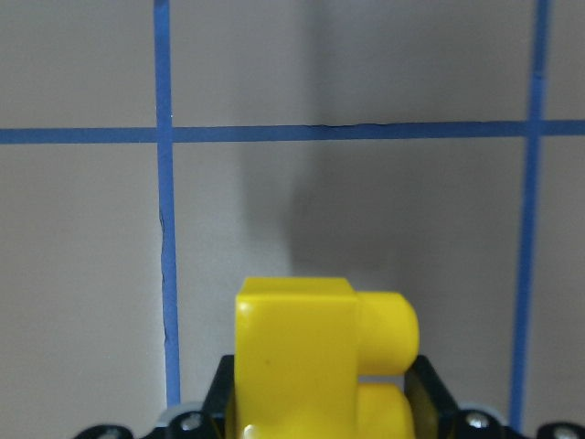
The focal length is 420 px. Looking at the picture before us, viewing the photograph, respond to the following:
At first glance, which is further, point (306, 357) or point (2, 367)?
point (2, 367)

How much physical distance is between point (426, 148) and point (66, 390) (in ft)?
0.97

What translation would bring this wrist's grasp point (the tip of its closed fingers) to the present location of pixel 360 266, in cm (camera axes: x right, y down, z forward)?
(3.1, -2.8, 12.0)

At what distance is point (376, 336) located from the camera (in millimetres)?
129

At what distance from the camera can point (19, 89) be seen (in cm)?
27.6

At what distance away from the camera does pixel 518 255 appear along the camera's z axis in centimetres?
27.5

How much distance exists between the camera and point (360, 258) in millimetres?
279

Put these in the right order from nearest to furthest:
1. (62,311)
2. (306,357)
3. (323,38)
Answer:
1. (306,357)
2. (323,38)
3. (62,311)

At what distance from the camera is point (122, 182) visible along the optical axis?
28.0cm

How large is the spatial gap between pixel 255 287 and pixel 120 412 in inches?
8.81

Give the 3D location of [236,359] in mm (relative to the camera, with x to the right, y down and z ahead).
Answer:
(-18, 41, 127)

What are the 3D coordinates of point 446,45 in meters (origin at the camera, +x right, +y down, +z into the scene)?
(0.095, -0.110, 0.264)

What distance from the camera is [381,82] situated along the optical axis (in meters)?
0.27

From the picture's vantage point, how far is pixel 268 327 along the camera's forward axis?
125 mm

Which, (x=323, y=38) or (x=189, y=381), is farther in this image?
(x=189, y=381)

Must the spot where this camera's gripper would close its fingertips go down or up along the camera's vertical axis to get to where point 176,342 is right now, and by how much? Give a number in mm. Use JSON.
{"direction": "down", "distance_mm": 25}

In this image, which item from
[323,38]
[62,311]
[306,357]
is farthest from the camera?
[62,311]

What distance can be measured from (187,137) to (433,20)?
17.1 centimetres

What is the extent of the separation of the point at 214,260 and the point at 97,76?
0.462ft

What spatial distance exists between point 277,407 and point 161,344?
0.19 metres

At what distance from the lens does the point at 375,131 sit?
270mm

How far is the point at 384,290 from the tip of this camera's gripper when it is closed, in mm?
130

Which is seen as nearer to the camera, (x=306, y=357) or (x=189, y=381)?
(x=306, y=357)

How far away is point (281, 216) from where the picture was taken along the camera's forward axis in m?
0.28

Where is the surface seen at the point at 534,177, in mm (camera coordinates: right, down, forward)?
(153, -28, 270)

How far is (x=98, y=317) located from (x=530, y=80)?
1.056 feet

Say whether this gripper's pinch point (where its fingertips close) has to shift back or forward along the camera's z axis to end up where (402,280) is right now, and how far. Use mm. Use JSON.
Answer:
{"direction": "forward", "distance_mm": 119}
